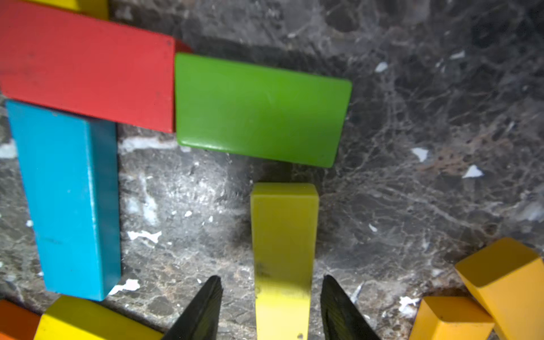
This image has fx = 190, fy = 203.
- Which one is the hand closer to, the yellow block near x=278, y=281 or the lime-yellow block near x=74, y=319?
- The yellow block.
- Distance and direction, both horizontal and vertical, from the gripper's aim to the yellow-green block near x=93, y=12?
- Left: 6.2 cm and up: 10.5 cm.
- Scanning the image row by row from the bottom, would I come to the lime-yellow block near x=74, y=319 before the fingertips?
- Yes.
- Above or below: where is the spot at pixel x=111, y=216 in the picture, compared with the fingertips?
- Above.
